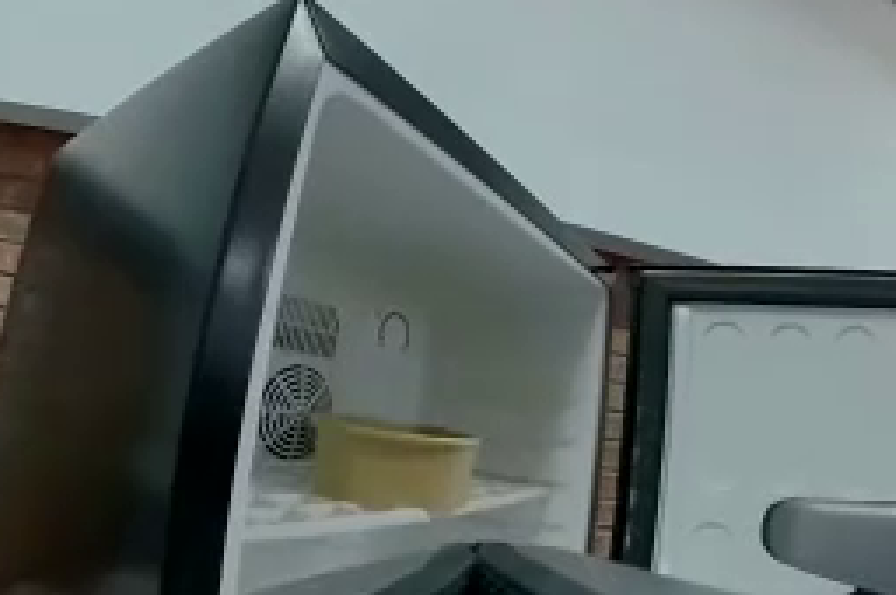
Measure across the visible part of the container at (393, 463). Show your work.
True size ≈ 10.5 cm
Opposite edges: (315, 456), (474, 479)
Size in pixels = √((474 − 315)² + (479 − 456)²) = 161 px
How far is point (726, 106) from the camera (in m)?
1.16
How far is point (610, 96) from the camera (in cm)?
105.1
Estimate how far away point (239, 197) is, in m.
0.18
